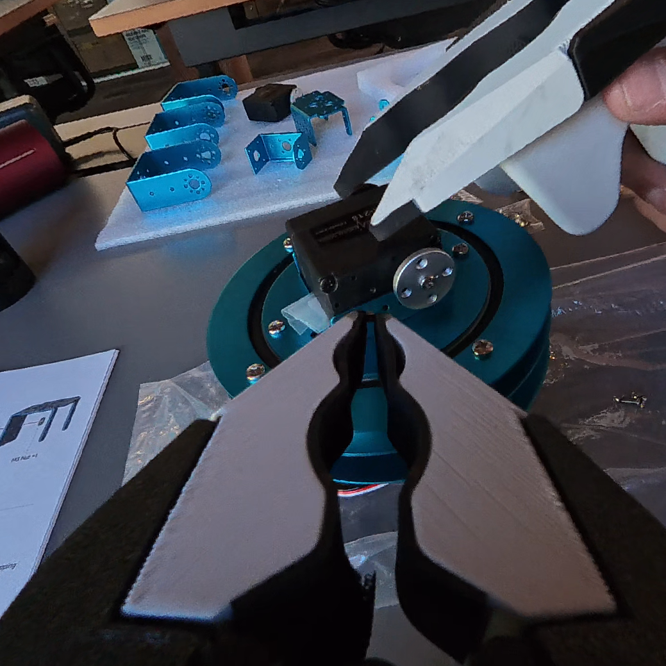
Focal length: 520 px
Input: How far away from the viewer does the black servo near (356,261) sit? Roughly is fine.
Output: 153 mm.
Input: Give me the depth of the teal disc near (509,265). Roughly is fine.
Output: 172 mm.
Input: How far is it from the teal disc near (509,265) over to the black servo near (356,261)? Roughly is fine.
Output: 56 mm.
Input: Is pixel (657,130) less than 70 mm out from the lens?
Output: No.
